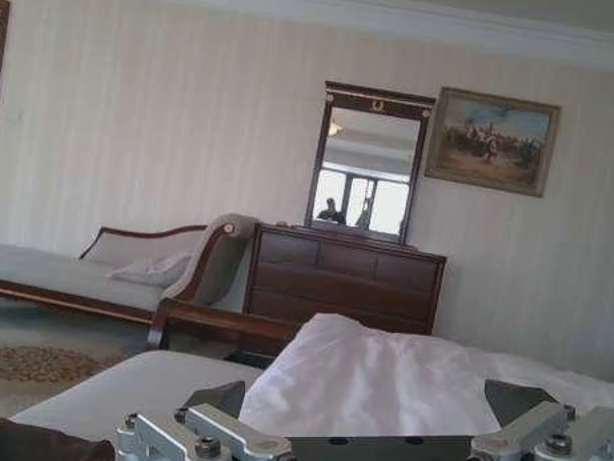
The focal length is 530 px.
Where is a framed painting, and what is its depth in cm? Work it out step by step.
Pixel: (490, 140)
Edges: (433, 130), (551, 152)
Size in pixels = √((551 - 433)² + (152 - 130)²) = 120 px
True size ≈ 78.5 cm
Distance = focal length × true size / size in pixels = 530 × 78.5 / 120 = 346.7 cm
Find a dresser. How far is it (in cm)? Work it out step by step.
Pixel: (307, 271)
Edges: (251, 266), (438, 297)
Size in pixels = √((438 - 251)² + (297 - 266)²) = 190 px
True size ≈ 111.6 cm
Distance = focal length × true size / size in pixels = 530 × 111.6 / 190 = 311.3 cm
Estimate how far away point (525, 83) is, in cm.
342.6
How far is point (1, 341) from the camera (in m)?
2.68
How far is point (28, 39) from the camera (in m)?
3.60
